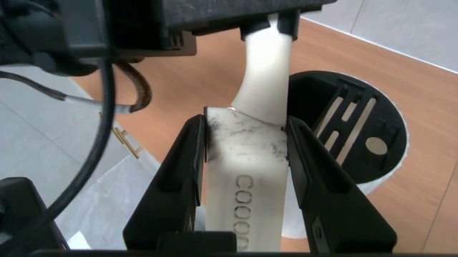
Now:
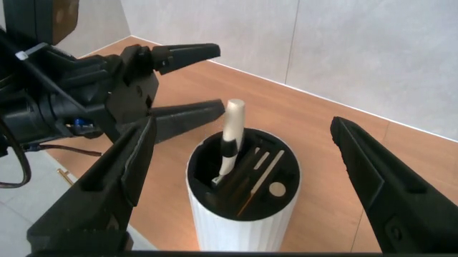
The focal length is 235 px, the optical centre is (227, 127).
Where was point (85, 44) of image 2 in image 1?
out of view
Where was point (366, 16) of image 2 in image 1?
out of view
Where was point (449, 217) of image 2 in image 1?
on the gripper
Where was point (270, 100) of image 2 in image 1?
[329, 52]
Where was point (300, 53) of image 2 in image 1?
out of view
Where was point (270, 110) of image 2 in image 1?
[329, 63]
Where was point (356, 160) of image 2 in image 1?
on the gripper
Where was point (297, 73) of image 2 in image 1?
[369, 19]
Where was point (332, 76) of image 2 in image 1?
[419, 22]
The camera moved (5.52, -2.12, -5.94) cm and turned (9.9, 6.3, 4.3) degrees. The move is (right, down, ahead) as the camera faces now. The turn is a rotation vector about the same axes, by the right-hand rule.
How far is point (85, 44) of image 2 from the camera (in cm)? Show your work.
Match in image 1: out of view, so can't triangulate
Depth ≈ 94.0 cm
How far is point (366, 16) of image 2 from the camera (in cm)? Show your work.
Match in image 1: out of view, so can't triangulate
Depth ≈ 51.2 cm
